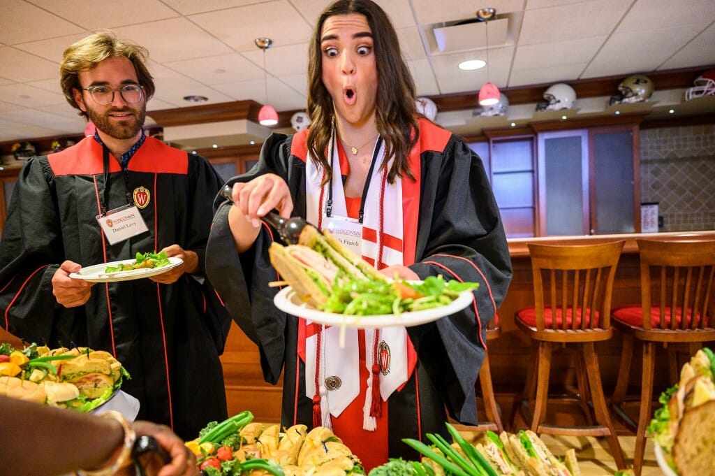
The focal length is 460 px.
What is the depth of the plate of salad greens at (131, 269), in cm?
146.3
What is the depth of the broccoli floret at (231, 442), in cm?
104.1
